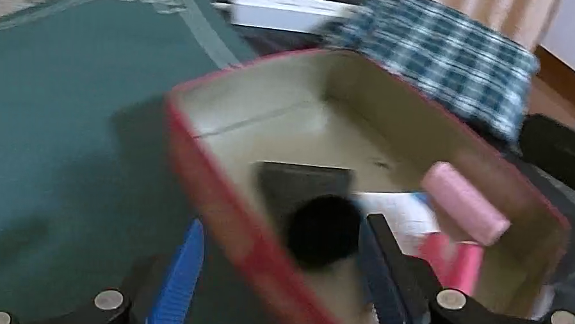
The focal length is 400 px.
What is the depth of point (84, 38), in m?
0.380
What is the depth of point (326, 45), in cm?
40.0
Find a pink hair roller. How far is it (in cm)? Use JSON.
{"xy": [447, 187], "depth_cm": 26.7}
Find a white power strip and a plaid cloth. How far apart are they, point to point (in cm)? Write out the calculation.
White power strip: at (262, 10), depth ≈ 45.3 cm
Plaid cloth: at (451, 56), depth ≈ 35.6 cm
Difference across the image ≈ 20.0 cm
Depth difference = 45.3 − 35.6 = 9.7 cm
Straight-line distance = √(difference across the image² + depth difference²) = √(20.0² + 9.7²) = 22.2 cm
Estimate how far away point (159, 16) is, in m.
0.427
